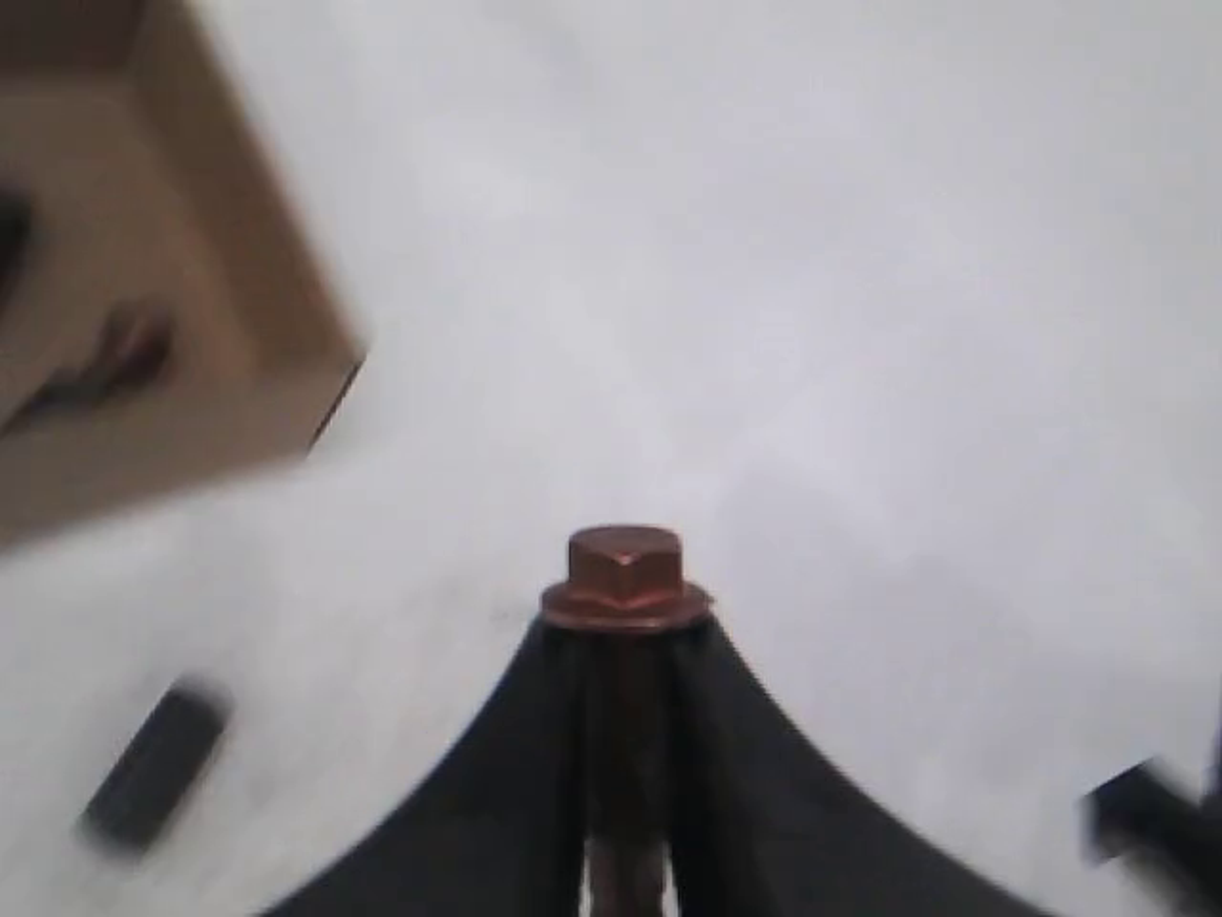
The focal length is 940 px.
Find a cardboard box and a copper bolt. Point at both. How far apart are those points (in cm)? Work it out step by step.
Cardboard box: pixel (134, 151), depth ≈ 34.2 cm
Copper bolt: pixel (625, 587), depth ≈ 10.2 cm
Gap across the image ≈ 20.7 cm
Depth gap = 34.2 - 10.2 = 24.0 cm
Straight-line distance = √(gap across the image² + depth gap²) = √(20.7² + 24.0²) = 31.7 cm
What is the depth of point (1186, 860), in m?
0.20
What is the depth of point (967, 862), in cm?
34.5
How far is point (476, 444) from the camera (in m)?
0.34
